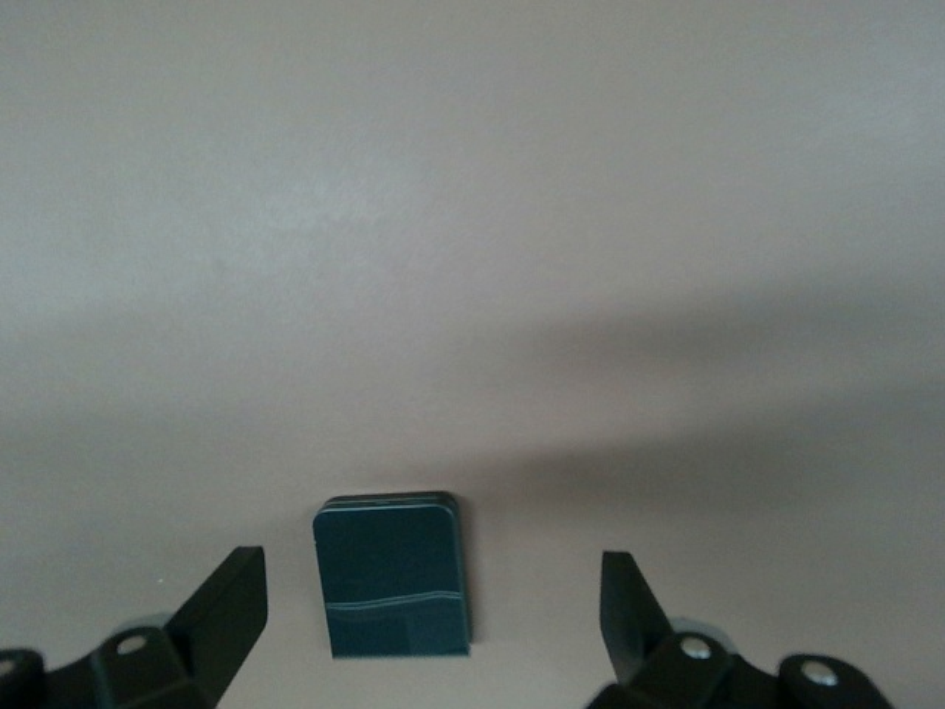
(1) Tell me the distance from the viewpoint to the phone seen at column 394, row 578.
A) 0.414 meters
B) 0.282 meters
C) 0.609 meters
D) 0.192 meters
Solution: B)
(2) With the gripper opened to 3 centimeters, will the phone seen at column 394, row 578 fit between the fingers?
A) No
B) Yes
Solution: A)
